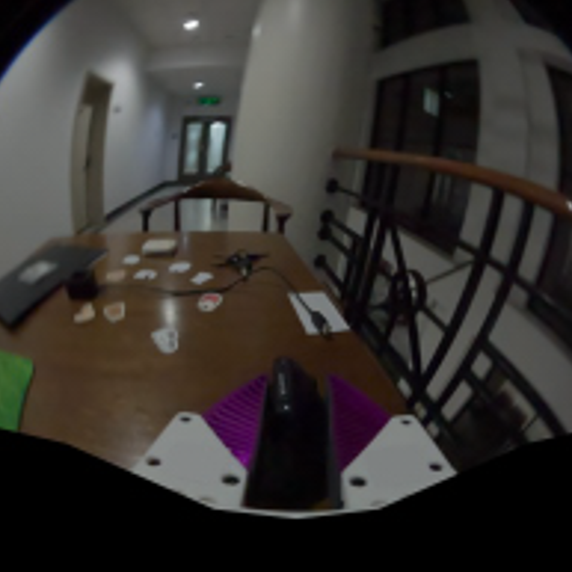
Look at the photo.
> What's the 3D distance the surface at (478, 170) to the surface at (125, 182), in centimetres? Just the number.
470.6
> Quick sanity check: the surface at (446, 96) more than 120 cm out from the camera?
Yes
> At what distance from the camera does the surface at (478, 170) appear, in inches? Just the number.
18.2
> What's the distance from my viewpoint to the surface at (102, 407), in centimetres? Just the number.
16.8
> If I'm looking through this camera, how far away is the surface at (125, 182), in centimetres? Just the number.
354.5
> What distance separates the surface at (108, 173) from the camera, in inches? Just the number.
109.5
